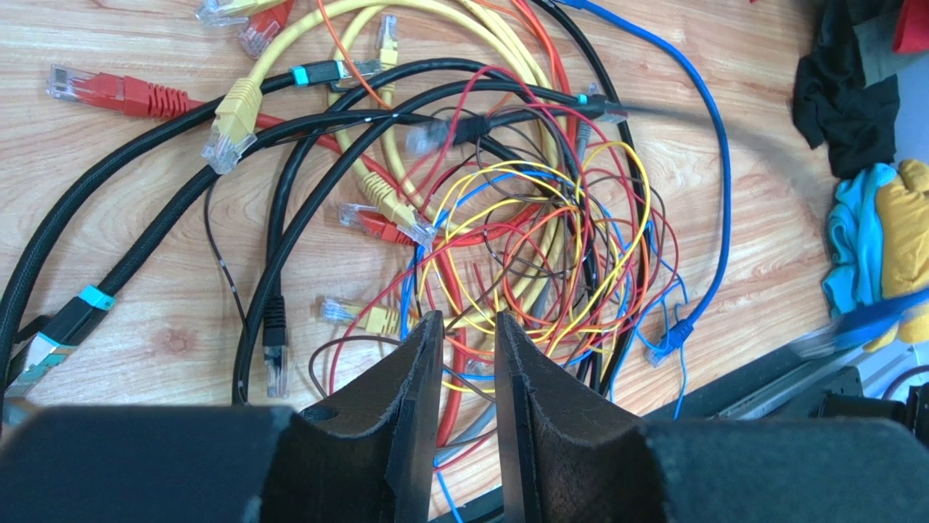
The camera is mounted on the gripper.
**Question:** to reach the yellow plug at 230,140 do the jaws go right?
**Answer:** No.

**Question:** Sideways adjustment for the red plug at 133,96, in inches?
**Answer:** Left 5.1 in.

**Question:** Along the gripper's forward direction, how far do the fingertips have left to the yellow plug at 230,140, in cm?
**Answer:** 7.0 cm.

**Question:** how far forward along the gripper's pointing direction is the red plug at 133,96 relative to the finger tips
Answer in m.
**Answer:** 0.082 m.

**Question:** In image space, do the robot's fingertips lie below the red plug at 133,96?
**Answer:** Yes.

